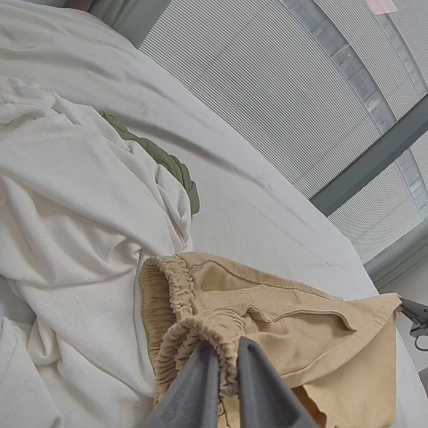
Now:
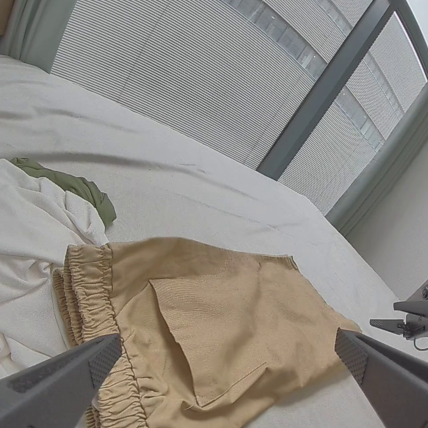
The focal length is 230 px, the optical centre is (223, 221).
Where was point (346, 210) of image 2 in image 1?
[385, 265]
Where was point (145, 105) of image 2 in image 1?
[221, 107]
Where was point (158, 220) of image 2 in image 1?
[234, 227]
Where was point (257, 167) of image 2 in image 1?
[310, 199]
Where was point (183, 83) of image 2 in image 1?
[263, 96]
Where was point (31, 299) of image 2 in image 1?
[108, 290]
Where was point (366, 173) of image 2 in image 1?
[414, 234]
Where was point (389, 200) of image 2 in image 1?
out of view
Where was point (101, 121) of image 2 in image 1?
[184, 108]
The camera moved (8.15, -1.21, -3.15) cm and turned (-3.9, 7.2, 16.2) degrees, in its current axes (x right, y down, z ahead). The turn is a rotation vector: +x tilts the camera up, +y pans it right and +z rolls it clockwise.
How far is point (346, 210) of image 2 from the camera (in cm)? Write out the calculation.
In image 1: (385, 265)
Lens distortion: too large to triangulate
Estimated depth ≈ 168.6 cm
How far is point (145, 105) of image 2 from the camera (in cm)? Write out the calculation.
In image 1: (221, 107)
Lens distortion: too large to triangulate
Estimated depth ≈ 103.8 cm
